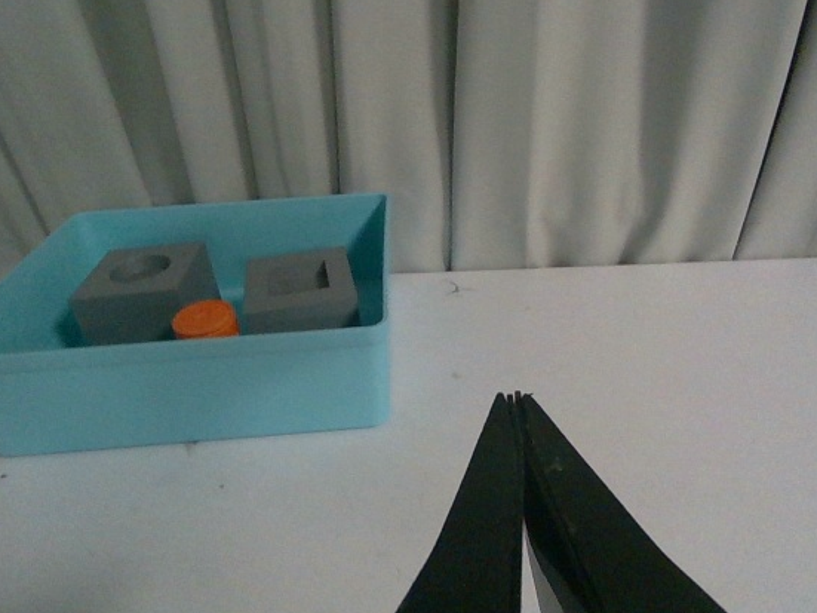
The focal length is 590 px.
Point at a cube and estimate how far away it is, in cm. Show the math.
Position in the image: (126, 303)
Edge pixels: (69, 302), (217, 286)
Size in the image = √((217 - 69)² + (302 - 286)²) = 149 px
True size ≈ 12.2 cm
Distance from the camera = focal length · true size / size in the image = 590 · 12.2 / 149 = 48.3 cm
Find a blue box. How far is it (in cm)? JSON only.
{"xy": [15, 407], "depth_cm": 41.4}
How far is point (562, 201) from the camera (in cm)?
62.5
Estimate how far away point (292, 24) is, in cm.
50.2
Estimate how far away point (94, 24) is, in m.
0.52
